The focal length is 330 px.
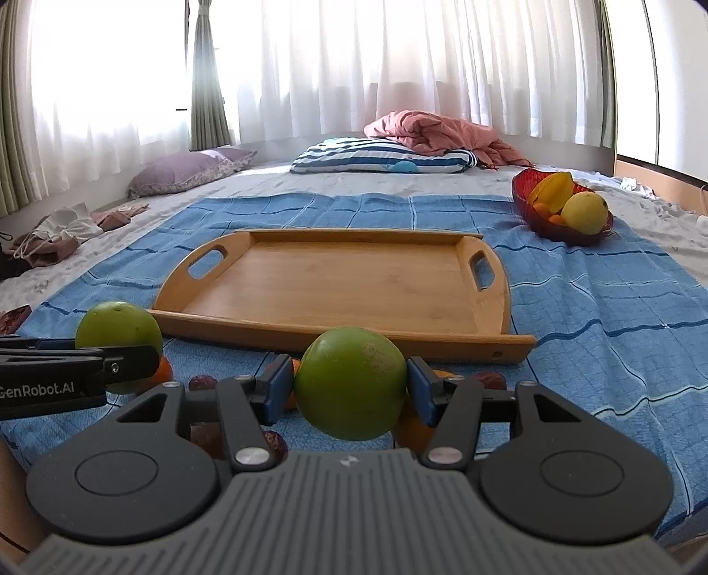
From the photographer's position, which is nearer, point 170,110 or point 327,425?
point 327,425

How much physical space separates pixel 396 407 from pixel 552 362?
0.571 feet

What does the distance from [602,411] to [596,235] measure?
42.1 centimetres

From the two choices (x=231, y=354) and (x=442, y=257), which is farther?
(x=442, y=257)

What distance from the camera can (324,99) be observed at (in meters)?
1.565

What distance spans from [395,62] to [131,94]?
4.319 feet

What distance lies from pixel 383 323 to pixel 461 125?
4.043ft

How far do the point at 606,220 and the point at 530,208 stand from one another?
0.145 meters

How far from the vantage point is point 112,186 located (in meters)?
1.130

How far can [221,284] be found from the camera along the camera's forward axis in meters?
0.376

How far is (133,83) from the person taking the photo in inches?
43.08

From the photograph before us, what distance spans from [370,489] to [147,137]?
1698 mm

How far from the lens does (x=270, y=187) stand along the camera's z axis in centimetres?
100.0

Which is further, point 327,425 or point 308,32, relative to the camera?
point 308,32

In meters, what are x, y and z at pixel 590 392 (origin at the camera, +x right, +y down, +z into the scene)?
(0.165, 0.076, 0.172)

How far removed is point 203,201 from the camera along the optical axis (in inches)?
29.66

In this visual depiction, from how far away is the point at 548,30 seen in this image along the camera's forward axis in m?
1.138

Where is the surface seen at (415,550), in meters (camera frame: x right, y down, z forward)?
(0.009, 0.038, 0.034)

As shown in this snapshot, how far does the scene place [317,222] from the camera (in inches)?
22.57

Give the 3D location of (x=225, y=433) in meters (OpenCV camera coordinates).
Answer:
(-0.028, 0.034, 0.064)

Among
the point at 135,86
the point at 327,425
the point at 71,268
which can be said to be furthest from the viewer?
the point at 135,86

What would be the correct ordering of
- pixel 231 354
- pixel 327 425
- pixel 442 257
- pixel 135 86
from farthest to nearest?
pixel 135 86 > pixel 442 257 > pixel 231 354 > pixel 327 425

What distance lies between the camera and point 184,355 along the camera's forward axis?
0.264 meters
